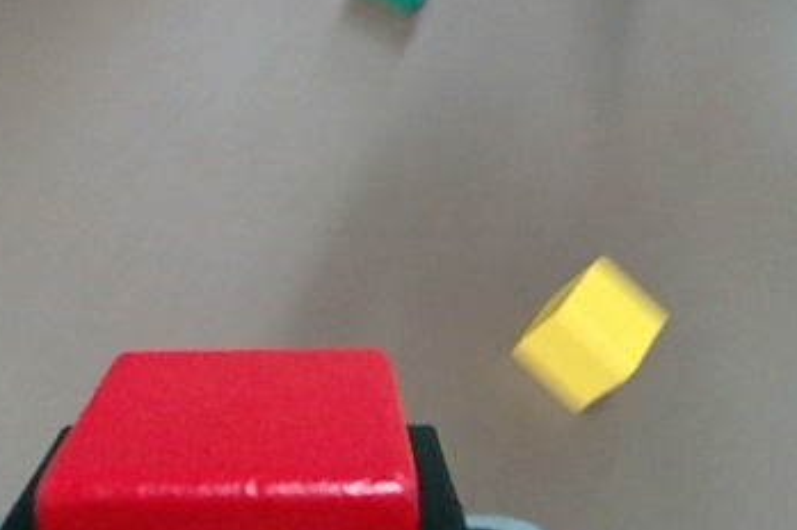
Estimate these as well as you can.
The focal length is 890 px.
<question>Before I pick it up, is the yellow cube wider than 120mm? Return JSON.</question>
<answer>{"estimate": false}</answer>
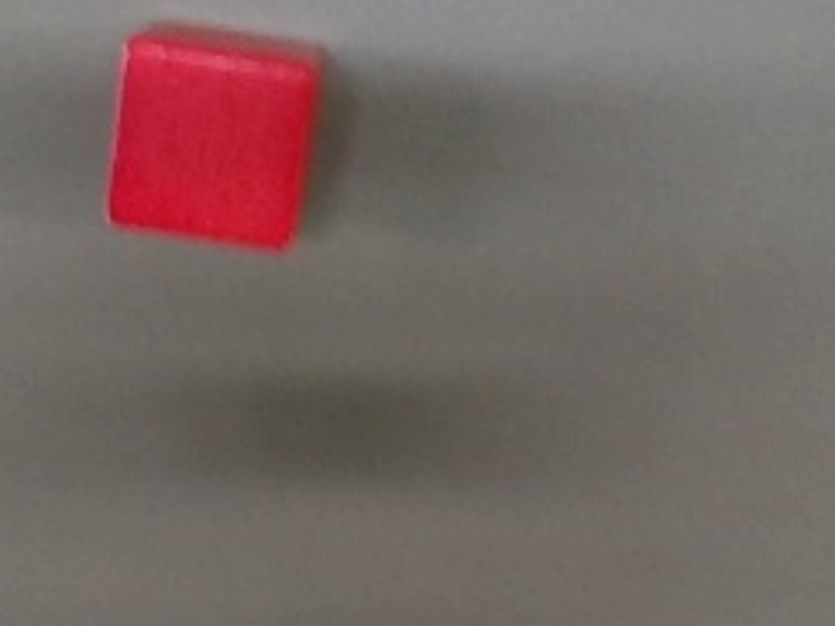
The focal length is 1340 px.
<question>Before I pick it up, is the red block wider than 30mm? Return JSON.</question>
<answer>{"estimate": true}</answer>
